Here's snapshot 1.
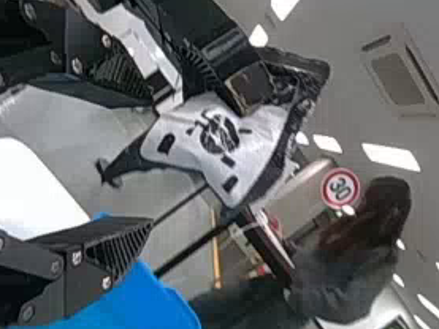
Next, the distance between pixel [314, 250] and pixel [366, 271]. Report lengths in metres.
I'd say 0.22 meters.

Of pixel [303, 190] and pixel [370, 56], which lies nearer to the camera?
The closer one is pixel [370, 56].

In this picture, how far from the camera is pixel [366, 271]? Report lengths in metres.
Maybe 1.28 meters.

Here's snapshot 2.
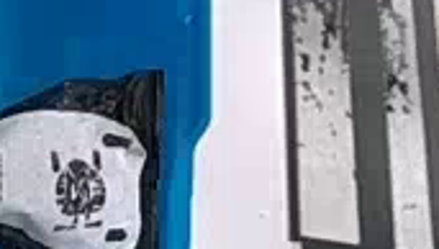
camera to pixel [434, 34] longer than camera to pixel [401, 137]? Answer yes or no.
Yes

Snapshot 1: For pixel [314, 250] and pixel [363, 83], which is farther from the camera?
Farther: pixel [363, 83]

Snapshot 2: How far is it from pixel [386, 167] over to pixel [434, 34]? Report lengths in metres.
roughly 1.16 meters

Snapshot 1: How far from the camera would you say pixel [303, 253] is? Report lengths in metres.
Estimated at 1.42 meters.

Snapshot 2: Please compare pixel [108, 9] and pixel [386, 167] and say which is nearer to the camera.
Pixel [108, 9] is closer.

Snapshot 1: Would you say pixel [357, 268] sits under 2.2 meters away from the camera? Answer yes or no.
Yes

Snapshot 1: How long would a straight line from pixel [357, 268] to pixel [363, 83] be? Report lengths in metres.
~3.10 meters

